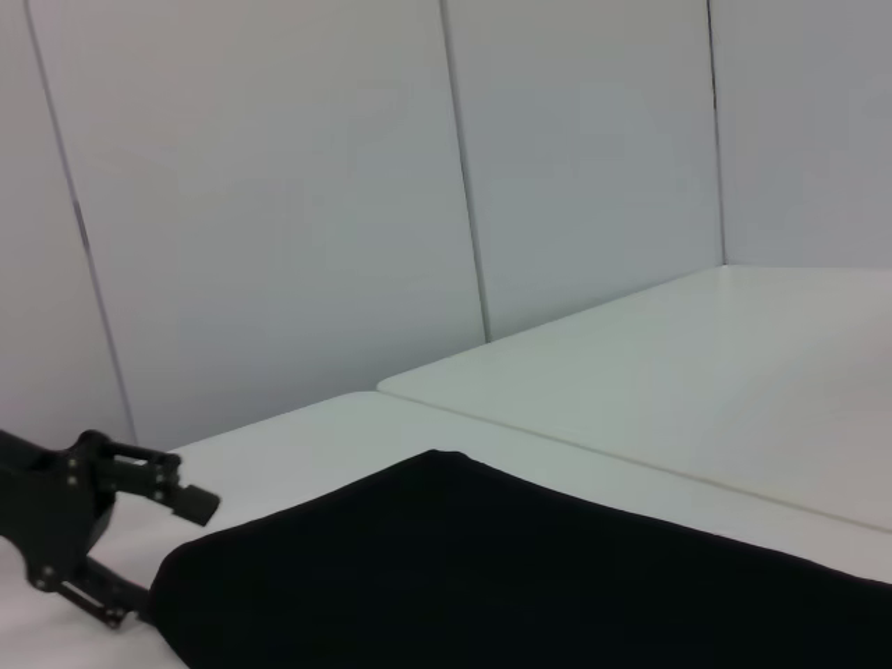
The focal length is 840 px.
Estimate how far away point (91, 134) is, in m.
0.769
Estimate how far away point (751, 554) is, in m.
0.438
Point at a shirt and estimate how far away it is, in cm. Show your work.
Position in the image: (530, 586)
Edges: (165, 559), (804, 559)
Apparent span = 804 - 165 = 639 px
Real span ~ 36.2 cm
Distance = focal length * real span / apparent span = 840 * 36.2 / 639 = 47.6 cm
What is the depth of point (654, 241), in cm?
112.0
